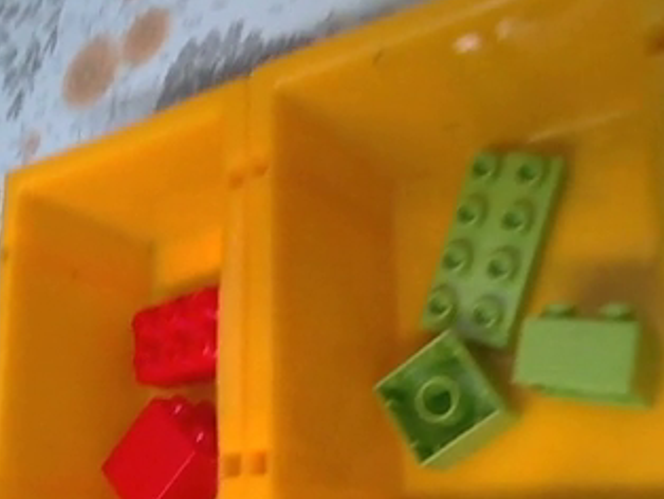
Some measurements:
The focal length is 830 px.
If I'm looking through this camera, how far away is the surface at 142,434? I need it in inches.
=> 12.0 in
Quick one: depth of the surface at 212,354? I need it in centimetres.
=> 31.0 cm
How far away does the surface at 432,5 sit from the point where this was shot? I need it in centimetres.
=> 23.7 cm
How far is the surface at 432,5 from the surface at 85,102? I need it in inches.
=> 10.1 in
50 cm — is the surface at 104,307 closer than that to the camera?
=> yes
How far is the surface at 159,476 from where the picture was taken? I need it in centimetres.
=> 29.5 cm
